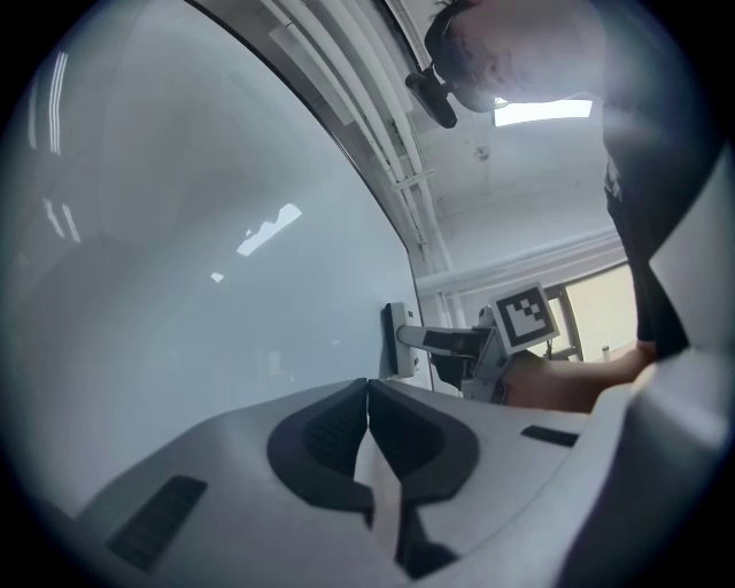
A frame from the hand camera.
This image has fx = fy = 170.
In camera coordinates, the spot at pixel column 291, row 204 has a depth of 14.0 cm.
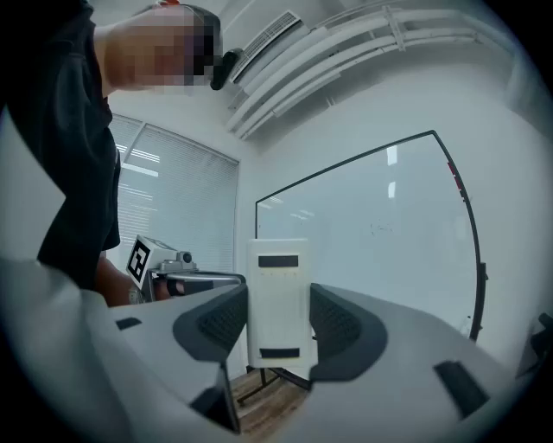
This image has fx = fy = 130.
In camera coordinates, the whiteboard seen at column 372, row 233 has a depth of 48.7 cm.
